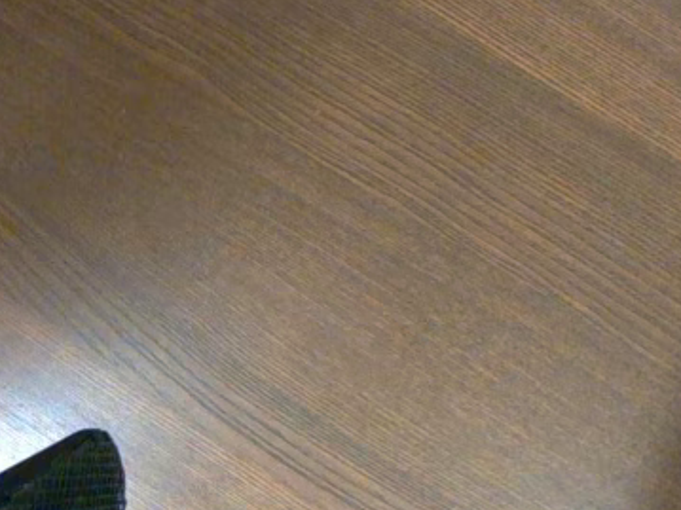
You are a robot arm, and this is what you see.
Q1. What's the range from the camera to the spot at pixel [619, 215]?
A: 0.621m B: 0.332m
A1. B

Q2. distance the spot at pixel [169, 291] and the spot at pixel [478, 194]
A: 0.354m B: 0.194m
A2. B

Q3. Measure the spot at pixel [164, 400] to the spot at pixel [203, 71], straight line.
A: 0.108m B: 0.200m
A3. B

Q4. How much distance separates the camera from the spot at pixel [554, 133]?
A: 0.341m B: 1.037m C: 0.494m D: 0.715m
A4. A

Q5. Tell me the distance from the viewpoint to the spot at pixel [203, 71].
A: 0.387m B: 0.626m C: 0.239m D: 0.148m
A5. A

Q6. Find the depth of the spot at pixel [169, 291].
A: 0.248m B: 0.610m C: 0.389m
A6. C

